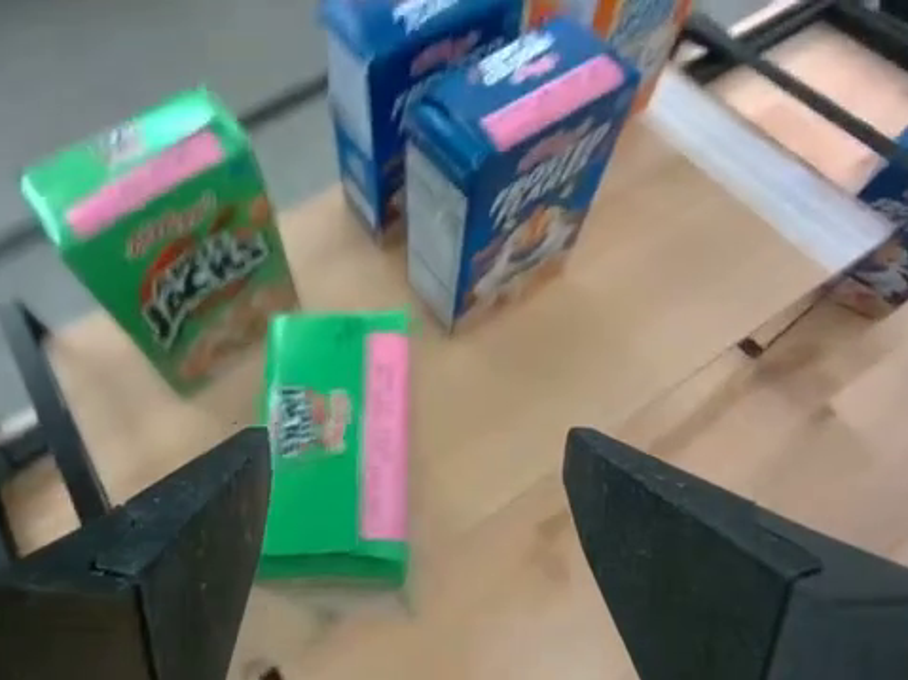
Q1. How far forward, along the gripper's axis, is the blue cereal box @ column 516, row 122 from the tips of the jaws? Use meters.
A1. around 0.115 m

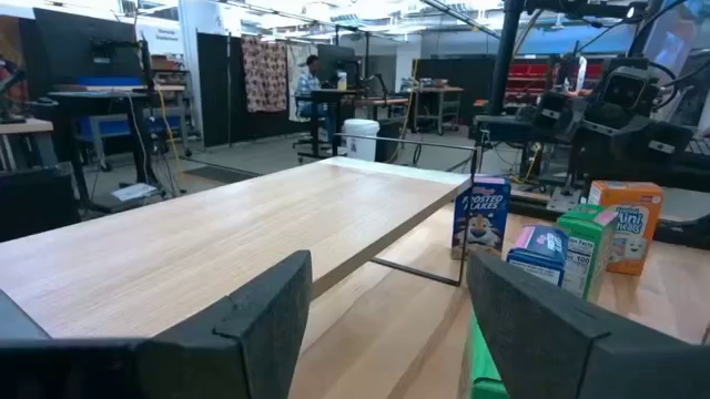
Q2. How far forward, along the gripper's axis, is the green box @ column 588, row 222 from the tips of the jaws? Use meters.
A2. around 0.226 m

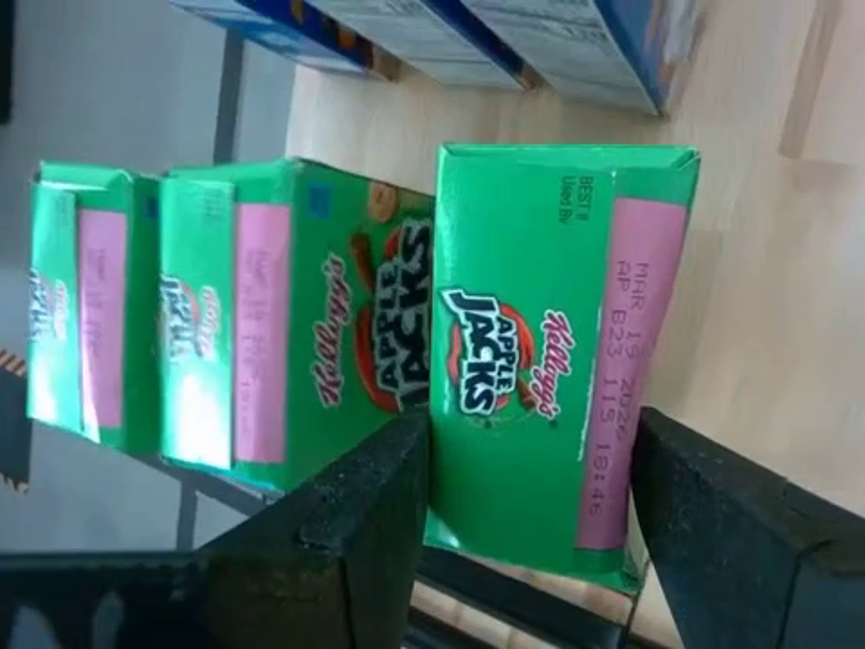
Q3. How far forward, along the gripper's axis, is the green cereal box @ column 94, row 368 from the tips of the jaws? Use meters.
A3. around 0.037 m

